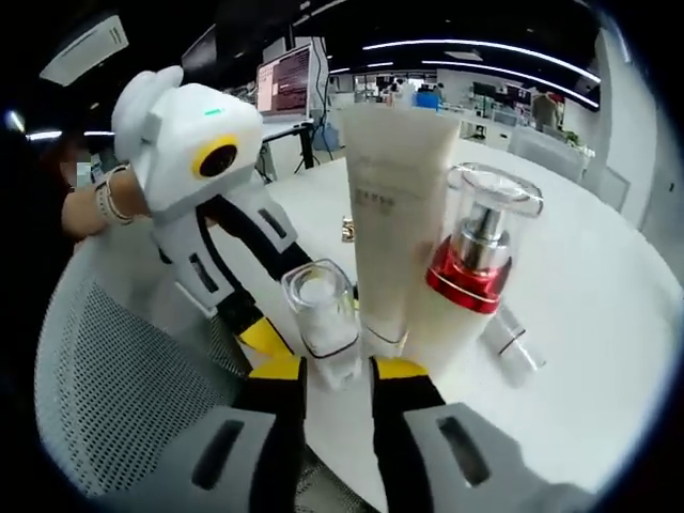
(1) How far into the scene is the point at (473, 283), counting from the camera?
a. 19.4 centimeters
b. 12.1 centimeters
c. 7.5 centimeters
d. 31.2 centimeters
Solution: c
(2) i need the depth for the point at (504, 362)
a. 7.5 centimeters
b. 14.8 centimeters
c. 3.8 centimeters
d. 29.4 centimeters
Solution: b
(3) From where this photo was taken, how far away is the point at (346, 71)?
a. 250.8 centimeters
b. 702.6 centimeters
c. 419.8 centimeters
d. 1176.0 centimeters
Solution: c
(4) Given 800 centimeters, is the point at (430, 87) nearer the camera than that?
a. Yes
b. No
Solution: a
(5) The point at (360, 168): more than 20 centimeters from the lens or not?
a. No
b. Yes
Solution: a
